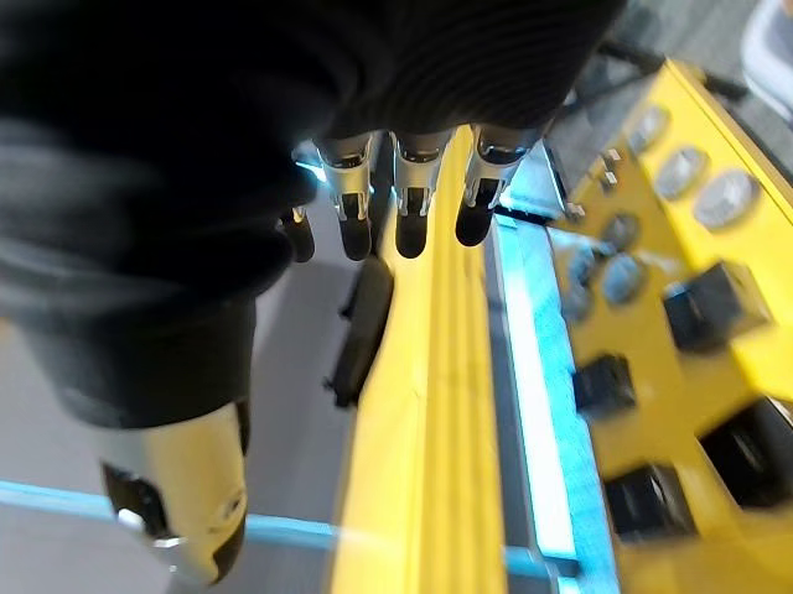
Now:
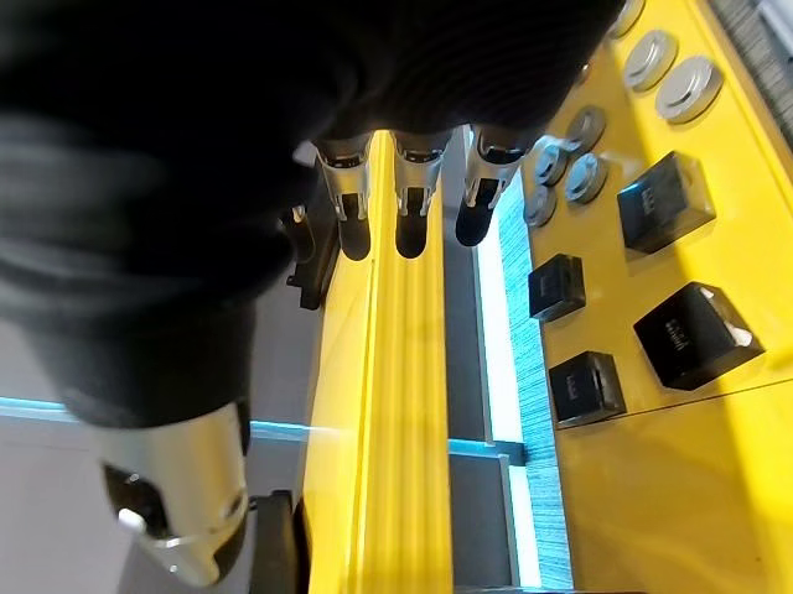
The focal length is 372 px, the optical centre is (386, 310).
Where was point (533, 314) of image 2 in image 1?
[579, 411]
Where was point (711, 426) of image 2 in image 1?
out of view
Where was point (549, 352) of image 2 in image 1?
[600, 453]
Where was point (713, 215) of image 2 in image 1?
[768, 319]
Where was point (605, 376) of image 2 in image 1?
[668, 489]
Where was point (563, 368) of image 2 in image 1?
[618, 476]
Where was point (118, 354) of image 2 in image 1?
on the gripper
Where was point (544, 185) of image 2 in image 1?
[581, 284]
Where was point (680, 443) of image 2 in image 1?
[762, 574]
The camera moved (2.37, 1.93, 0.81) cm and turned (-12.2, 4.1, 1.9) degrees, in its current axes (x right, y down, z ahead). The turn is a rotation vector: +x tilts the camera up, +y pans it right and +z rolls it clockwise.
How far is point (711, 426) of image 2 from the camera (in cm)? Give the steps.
Match in image 1: out of view, so can't triangulate
Depth ≈ 43.1 cm
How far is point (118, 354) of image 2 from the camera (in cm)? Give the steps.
Match in image 1: it moves with the camera, so can't triangulate
Depth ≈ 6.6 cm
